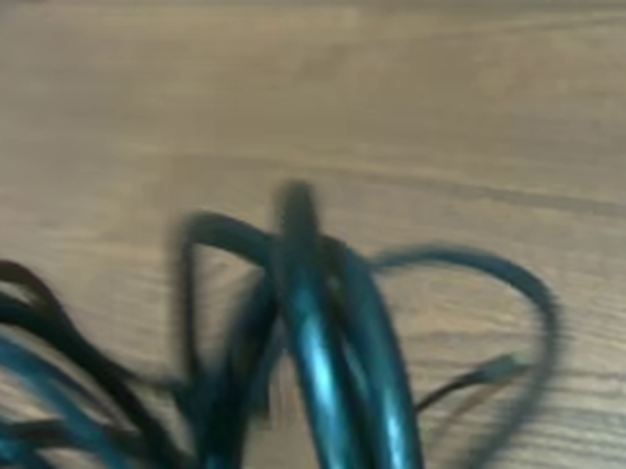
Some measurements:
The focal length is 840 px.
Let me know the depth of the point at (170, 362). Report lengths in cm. 55.4 cm
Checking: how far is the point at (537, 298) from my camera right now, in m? 0.453 m
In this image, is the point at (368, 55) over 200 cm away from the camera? no
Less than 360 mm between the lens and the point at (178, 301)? no
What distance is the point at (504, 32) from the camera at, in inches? 23.2 in
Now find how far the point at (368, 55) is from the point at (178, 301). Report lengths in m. 0.236 m
